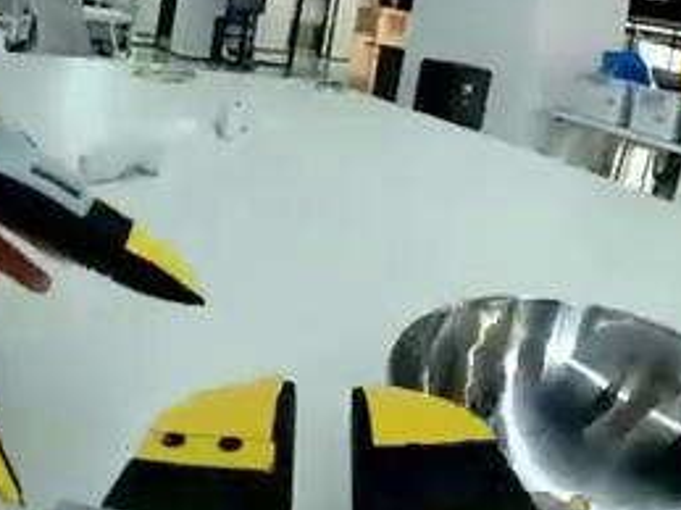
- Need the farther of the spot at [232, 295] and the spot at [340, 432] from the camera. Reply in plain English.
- Looks like the spot at [232, 295].
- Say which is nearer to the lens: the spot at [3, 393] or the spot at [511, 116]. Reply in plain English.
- It's the spot at [3, 393].
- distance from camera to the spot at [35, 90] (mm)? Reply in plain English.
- The spot at [35, 90] sits about 971 millimetres away.
